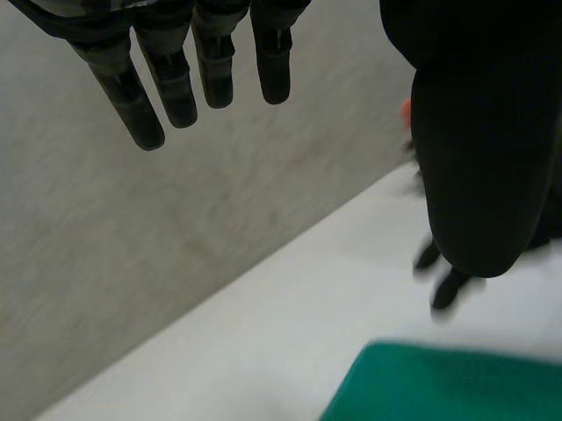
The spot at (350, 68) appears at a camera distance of 89.2 centimetres.
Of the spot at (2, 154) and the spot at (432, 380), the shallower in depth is the spot at (432, 380).
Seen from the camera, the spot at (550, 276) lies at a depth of 34.5 centimetres.
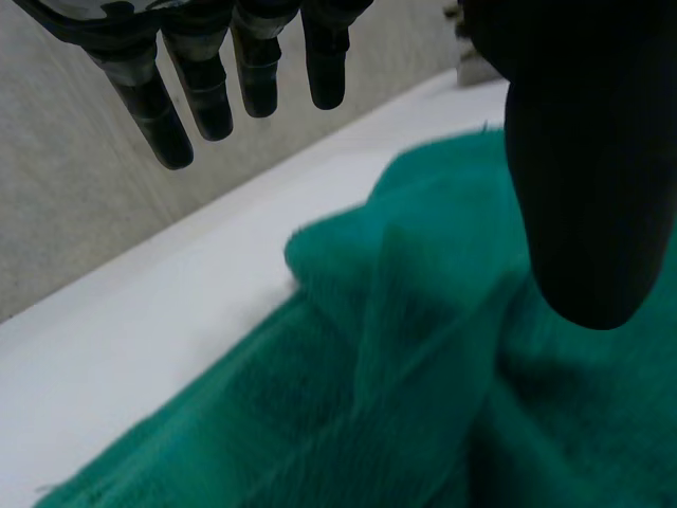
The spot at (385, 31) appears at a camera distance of 79.6 centimetres.
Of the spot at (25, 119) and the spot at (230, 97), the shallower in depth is the spot at (25, 119).
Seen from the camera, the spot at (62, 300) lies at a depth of 48.9 centimetres.
